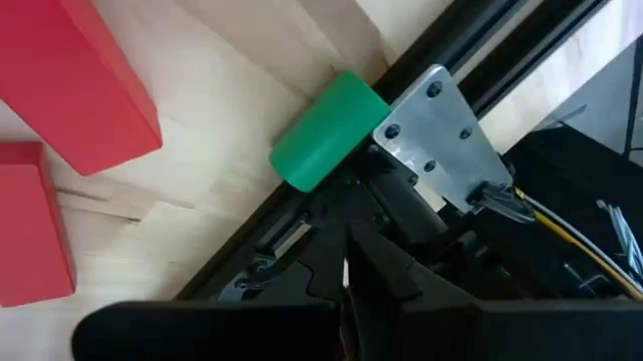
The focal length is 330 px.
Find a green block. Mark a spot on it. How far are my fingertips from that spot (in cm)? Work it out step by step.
Where the fingertips would meet: pixel (352, 236), depth ~ 10.9 cm
Green block: pixel (327, 130), depth ~ 16.1 cm
Ahead = object depth - fingertip depth = 16.1 - 10.9 = 5.2 cm
Right of the fingertips ~ -0.7 cm
Down from the fingertips ~ -4.3 cm
Straight-line distance = sqrt(ahead**2 + right**2 + down**2) = sqrt(5.2**2 + (-0.7)**2 + (-4.3)**2) = 6.8 cm
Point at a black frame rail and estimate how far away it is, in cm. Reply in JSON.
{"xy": [510, 62], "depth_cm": 20.1}
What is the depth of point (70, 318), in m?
0.207
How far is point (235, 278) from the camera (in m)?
0.212
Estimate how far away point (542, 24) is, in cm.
19.5
